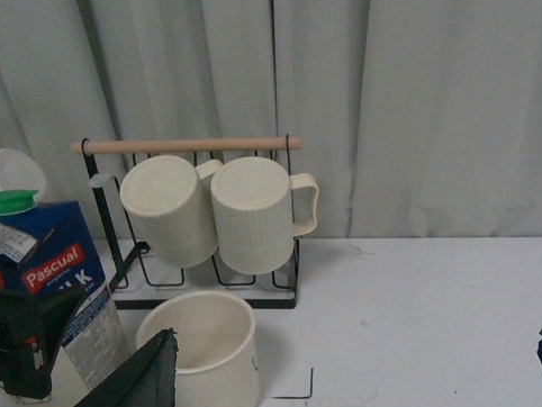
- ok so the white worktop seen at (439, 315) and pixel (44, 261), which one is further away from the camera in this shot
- the white worktop seen at (439, 315)
